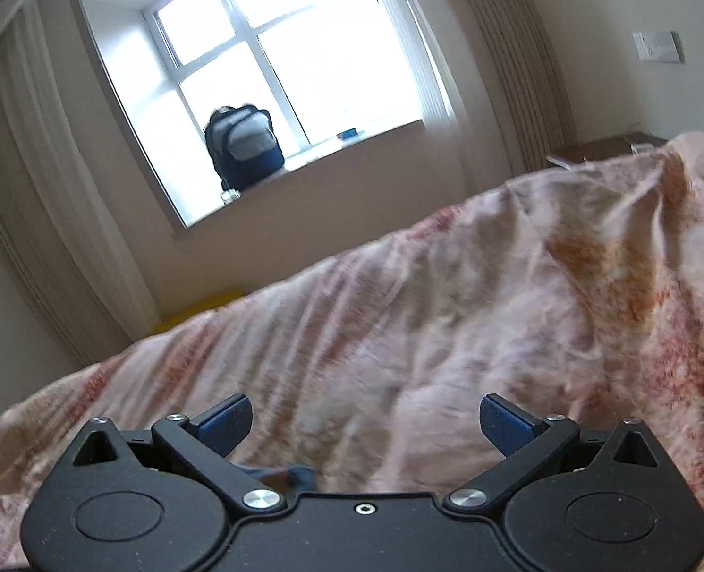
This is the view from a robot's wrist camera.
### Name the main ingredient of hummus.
Chickpeas

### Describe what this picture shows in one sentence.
A black gripper is in front of a bed or similar surface covered in rumpled, patterned fabric, with a backpack on the sill of a bright window behind it.

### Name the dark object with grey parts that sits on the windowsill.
A backpack

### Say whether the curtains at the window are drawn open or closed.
The curtains are drawn open.

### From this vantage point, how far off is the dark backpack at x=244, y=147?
1.54 m.

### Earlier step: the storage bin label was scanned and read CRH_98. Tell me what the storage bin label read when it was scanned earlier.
The storage bin label read CRH_98.

